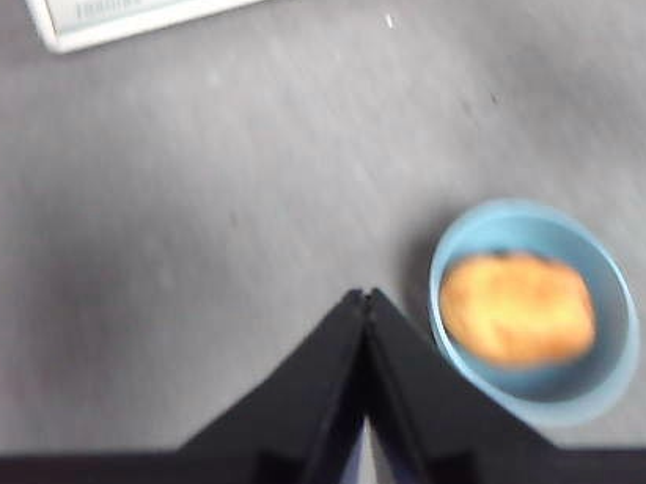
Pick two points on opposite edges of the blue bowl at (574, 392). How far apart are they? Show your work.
Physical span ≈ 13.1 cm
Edge pixels: (449, 227), (618, 396)
Apparent span = √((618 - 449)² + (396 - 227)²) = 239 px
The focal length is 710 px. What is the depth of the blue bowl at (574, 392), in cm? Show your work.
Distance from the camera = focal length · physical span / apparent span = 710 · 13.1 / 239 = 38.9 cm
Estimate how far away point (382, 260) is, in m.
0.461
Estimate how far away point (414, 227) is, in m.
0.476
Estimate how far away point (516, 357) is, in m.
0.404
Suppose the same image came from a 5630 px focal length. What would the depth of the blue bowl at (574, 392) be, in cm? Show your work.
Distance from the camera = focal length · physical span / apparent span = 5630 · 13.1 / 239 = 308.6 cm
